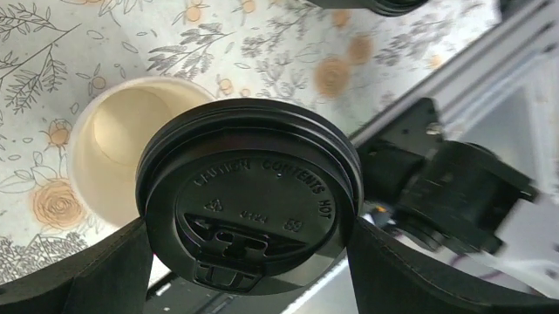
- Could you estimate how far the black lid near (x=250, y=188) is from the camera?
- 130 mm
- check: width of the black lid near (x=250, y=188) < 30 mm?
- nope
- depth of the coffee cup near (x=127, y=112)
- 291 mm
